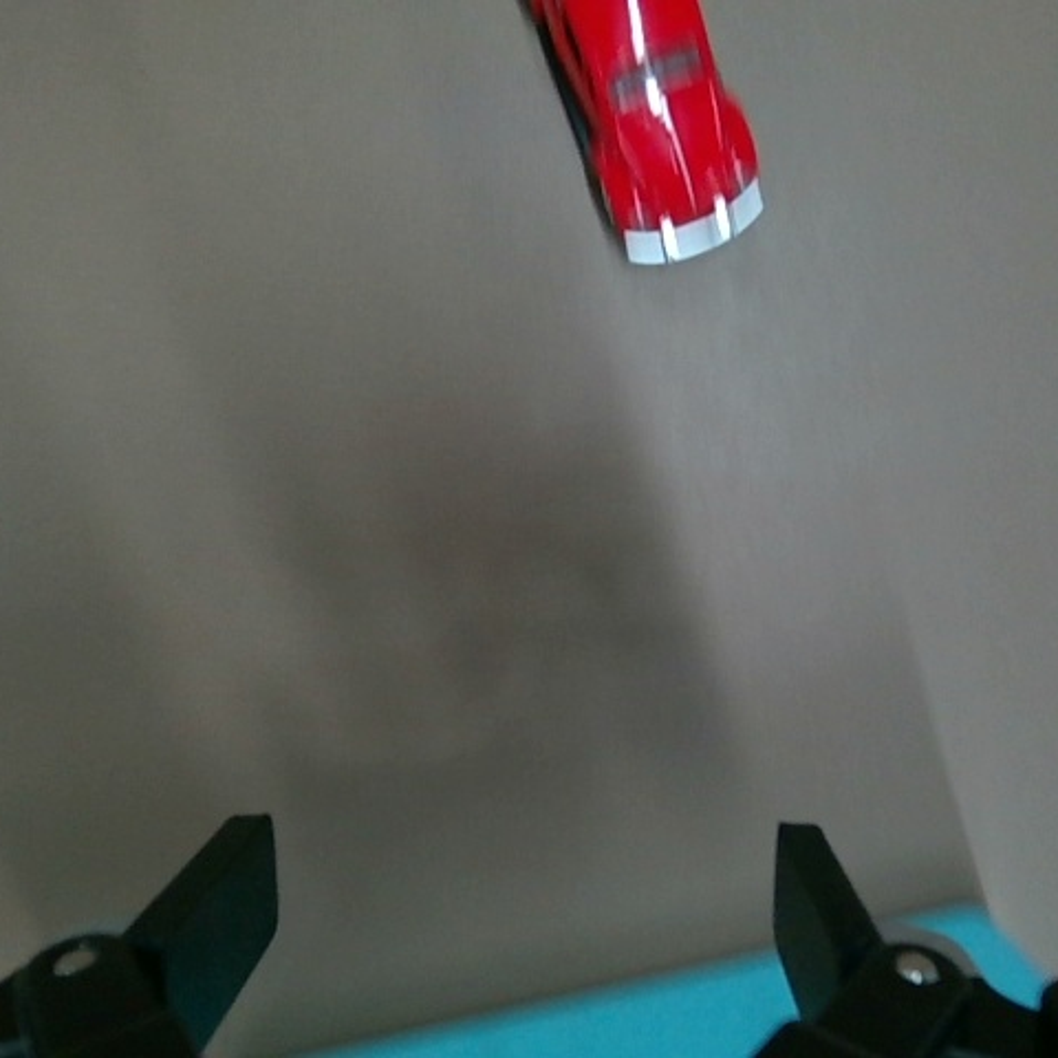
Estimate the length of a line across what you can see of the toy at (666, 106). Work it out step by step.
Actual size ≈ 4.5 cm
Endpoints: (579, 140), (723, 85)
Size in pixels = √((723 − 579)² + (140 − 85)²) = 154 px
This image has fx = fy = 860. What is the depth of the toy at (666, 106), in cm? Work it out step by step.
Depth = focal length × actual size ÷ size in pixels = 860 × 4.5 ÷ 154 = 25.1 cm
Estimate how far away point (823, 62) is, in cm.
25.6
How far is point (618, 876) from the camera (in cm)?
30.5
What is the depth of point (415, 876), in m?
0.305
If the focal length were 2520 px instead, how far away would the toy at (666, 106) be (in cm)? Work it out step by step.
Depth = focal length × actual size ÷ size in pixels = 2520 × 4.5 ÷ 154 = 73.6 cm
